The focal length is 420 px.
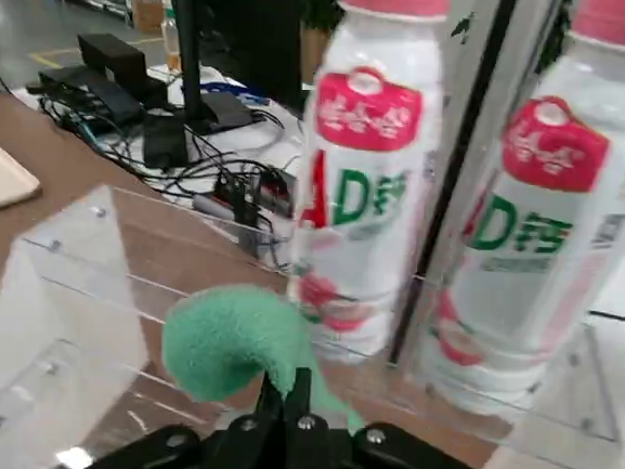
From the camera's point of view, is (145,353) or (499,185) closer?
(499,185)

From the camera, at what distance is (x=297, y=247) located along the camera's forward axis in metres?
0.207

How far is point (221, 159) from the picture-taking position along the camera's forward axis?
2.749 feet

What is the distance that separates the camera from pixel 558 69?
15.0cm

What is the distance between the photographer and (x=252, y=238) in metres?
0.307

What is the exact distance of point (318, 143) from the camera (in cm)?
17.1

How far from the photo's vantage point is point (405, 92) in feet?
0.511

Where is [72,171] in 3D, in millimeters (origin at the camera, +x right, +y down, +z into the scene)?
(-425, -111, 740)

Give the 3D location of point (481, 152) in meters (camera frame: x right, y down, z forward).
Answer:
(0.116, -0.057, 0.288)

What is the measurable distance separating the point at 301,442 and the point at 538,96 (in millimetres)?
144

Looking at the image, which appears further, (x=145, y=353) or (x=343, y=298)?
(x=145, y=353)

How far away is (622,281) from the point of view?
2.112ft

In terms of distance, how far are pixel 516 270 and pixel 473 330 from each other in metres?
0.040

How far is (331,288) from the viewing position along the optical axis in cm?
20.6

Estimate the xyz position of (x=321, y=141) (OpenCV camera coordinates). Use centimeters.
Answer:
(0.4, -3.8, 17.0)

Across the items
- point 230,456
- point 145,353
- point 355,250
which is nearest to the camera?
point 230,456

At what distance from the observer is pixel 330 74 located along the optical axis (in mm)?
159

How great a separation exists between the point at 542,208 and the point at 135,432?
39.0cm

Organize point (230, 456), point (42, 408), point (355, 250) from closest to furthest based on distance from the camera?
point (230, 456)
point (355, 250)
point (42, 408)

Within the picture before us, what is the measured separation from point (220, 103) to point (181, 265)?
0.752m

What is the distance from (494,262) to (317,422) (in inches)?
4.30

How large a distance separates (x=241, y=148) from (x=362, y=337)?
2.377ft

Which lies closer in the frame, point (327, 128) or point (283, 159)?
point (327, 128)
